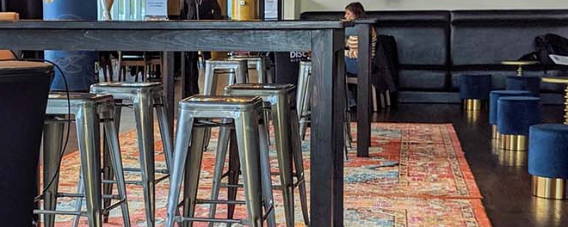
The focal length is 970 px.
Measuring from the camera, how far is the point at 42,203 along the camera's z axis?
3975 millimetres

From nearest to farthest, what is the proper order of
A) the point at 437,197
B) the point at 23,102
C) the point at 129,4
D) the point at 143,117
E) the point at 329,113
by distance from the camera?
the point at 23,102
the point at 329,113
the point at 143,117
the point at 437,197
the point at 129,4

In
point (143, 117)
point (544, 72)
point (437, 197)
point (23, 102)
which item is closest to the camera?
point (23, 102)

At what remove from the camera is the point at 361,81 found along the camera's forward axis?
6215 mm

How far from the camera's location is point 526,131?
6882 mm

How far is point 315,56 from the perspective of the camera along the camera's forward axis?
130 inches

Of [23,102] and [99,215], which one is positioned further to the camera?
[99,215]

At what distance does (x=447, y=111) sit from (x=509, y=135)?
309 cm

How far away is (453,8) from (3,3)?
18.1 feet

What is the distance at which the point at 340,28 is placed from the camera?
3.38 metres

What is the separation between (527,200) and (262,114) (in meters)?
2.05

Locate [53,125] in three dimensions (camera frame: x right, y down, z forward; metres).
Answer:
(-0.84, 0.05, 3.49)

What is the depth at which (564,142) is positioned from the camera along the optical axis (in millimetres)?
4953

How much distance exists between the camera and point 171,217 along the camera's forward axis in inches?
126

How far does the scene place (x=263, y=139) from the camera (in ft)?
11.6

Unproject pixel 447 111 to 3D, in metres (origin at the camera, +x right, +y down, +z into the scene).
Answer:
(1.64, -0.02, 10.03)

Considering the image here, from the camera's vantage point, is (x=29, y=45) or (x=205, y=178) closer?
(x=29, y=45)

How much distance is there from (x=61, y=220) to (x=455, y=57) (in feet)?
24.1

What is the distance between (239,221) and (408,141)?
13.0 ft

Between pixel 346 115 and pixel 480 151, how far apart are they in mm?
1002

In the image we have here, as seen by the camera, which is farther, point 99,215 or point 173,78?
point 173,78

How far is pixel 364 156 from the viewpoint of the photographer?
260 inches

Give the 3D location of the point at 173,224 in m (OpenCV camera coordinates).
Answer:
(-0.37, 0.37, 3.20)
